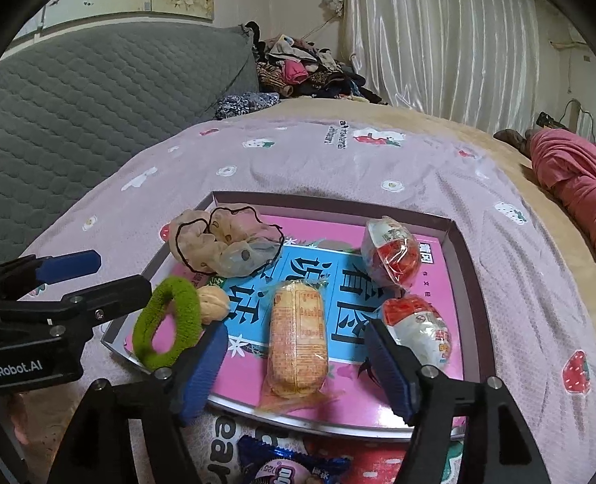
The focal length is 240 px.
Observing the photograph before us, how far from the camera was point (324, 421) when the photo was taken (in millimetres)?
125

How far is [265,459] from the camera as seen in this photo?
9.8 centimetres

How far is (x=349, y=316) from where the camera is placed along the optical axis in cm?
18.9

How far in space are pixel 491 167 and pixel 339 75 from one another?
4.549ft

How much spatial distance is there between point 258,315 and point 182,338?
6.8cm

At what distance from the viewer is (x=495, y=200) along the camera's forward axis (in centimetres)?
32.7

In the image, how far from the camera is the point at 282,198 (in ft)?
0.934

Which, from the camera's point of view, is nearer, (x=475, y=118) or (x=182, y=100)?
(x=182, y=100)

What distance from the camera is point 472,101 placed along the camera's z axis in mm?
1620

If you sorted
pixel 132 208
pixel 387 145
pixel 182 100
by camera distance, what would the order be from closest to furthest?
pixel 132 208, pixel 387 145, pixel 182 100

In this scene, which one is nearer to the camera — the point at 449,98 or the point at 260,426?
the point at 260,426

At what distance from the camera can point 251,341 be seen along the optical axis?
0.571ft

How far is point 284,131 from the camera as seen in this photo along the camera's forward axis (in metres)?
0.571

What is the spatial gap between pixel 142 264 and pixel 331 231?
22.4 cm

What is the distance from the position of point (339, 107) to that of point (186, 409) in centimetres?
118.7

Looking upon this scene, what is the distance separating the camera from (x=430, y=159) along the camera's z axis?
0.445m

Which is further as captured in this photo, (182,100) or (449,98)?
(449,98)

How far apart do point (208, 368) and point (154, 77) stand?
968 millimetres

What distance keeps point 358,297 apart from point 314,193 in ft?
0.529

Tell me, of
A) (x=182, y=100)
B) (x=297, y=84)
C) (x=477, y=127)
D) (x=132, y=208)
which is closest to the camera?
(x=132, y=208)

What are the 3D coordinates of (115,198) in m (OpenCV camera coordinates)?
(-0.350, -0.092, 0.364)

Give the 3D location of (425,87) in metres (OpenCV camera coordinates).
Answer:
(1.172, -1.468, 1.667)

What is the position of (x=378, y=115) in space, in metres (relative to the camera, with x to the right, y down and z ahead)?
(0.337, -0.541, 0.881)
